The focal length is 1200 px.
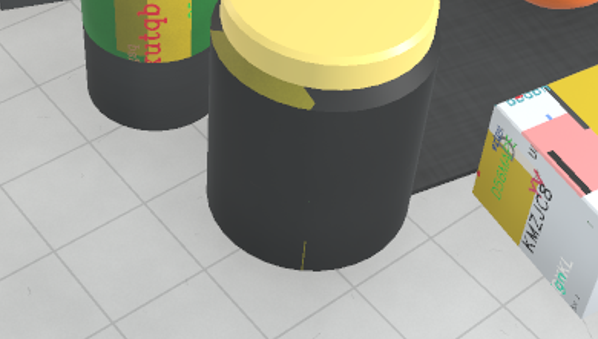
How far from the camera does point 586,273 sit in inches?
17.68

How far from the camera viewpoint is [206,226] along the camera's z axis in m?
0.483

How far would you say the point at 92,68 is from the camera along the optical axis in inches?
19.91

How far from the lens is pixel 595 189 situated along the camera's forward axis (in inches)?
17.22

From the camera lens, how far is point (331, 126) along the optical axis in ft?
1.317

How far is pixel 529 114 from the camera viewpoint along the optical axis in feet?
1.514
